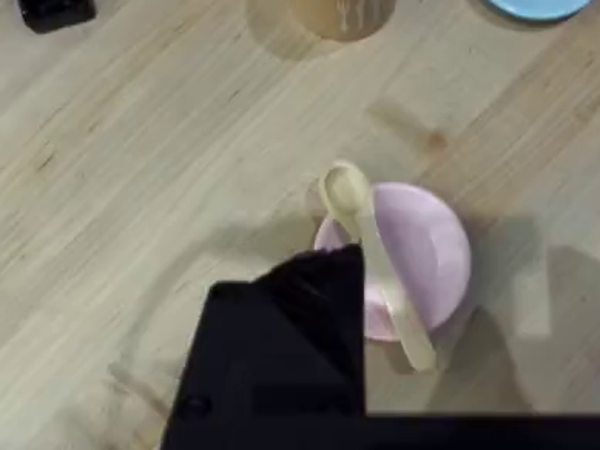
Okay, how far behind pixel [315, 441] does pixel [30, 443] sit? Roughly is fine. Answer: Along the optical axis, pixel [30, 443] is offset behind pixel [315, 441] by 0.19 metres.
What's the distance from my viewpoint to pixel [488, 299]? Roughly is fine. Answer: From the viewpoint of this photo, pixel [488, 299] is 0.28 metres away.
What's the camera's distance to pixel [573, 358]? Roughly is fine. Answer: The distance from the camera to pixel [573, 358] is 0.28 metres.
